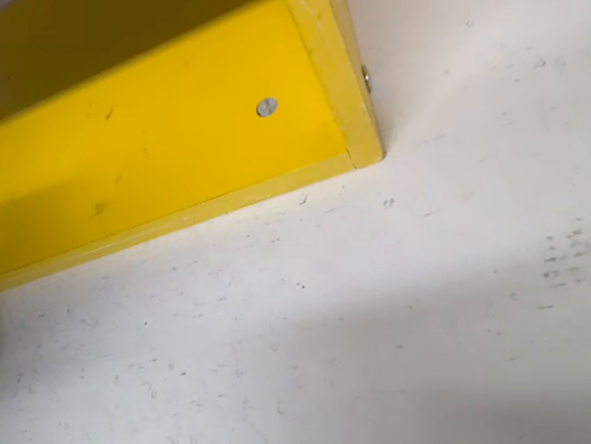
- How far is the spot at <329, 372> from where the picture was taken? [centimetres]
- It's 21.7 centimetres away.
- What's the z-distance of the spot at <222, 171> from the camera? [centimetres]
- It's roughly 25.9 centimetres from the lens.
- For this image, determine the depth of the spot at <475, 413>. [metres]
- The depth is 0.196 metres.
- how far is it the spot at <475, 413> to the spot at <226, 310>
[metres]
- Straight line: 0.099 metres.
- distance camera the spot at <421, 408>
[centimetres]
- Maybe 20.2 centimetres.
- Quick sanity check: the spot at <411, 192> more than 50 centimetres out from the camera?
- No.
